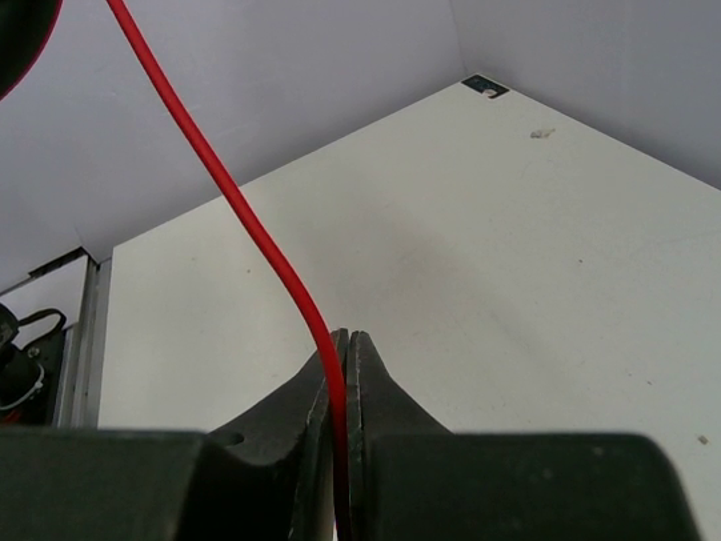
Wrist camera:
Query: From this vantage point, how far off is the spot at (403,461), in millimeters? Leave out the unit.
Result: 33
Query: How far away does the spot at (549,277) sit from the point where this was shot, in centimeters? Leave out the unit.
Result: 51.5
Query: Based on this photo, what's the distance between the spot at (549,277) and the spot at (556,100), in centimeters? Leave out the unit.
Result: 35.8
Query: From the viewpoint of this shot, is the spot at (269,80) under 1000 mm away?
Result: Yes.
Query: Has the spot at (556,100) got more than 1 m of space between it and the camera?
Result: No.
